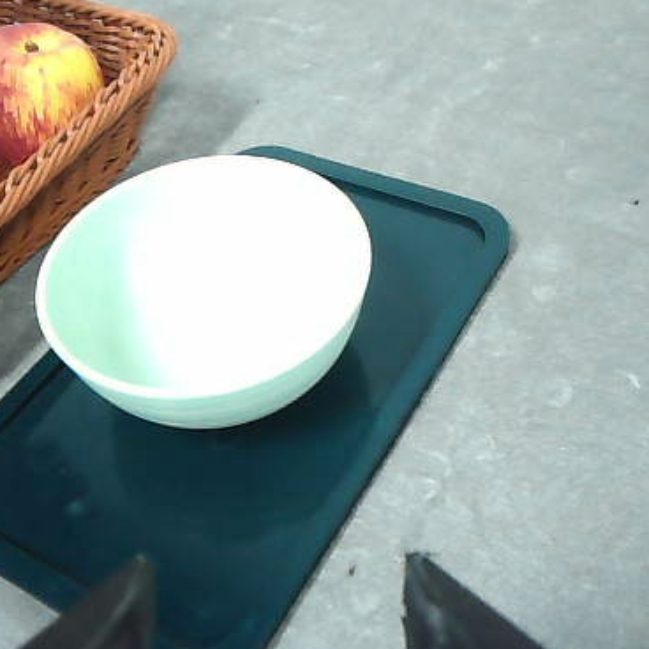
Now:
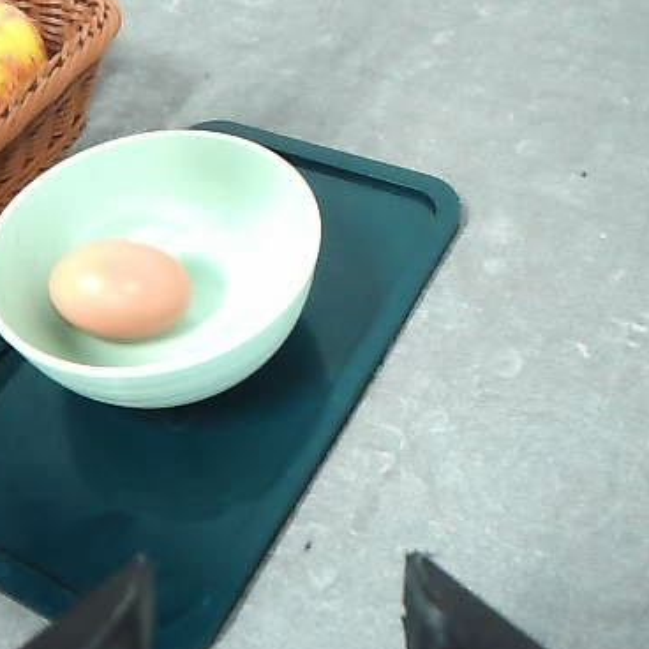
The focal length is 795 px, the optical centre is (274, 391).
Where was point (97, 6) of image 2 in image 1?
[154, 34]
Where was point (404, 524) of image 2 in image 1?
[449, 552]
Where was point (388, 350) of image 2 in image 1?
[435, 375]
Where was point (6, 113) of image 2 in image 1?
[64, 138]
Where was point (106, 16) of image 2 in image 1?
[162, 44]
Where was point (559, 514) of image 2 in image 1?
[609, 546]
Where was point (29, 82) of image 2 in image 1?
[86, 108]
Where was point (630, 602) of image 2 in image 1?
out of view
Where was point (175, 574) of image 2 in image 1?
[219, 594]
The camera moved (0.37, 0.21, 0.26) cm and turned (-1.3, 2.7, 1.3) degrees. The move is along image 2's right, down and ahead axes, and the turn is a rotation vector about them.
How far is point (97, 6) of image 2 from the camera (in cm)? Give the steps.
Same point in image 1: (154, 34)
Lens distortion: small
With the camera's turn undone = (154, 34) rotated by (1.3, -2.7, -1.3) degrees = (105, 12)
Shift in x = 105 - 97 = 8 px, too small to triangulate
Estimated depth ~ 41.9 cm
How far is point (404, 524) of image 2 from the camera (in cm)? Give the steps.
Same point in image 1: (449, 552)
Lens distortion: small
With the camera's turn undone = (449, 552) rotated by (1.3, -2.7, -1.3) degrees = (413, 528)
Shift in x = 413 - 404 = 9 px, too small to triangulate
Estimated depth ~ 30.2 cm
